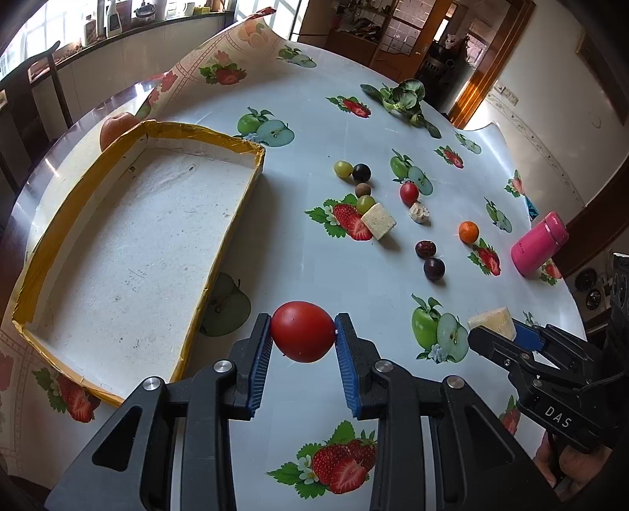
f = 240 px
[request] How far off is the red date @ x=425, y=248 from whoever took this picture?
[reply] ~0.279 m
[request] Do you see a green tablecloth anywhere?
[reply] No
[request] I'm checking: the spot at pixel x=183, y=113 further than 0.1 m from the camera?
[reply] Yes
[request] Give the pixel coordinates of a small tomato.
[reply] x=409, y=193
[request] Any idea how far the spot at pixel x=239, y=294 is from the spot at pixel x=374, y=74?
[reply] ~0.601 m
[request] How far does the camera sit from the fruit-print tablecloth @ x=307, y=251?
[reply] ~0.254 m
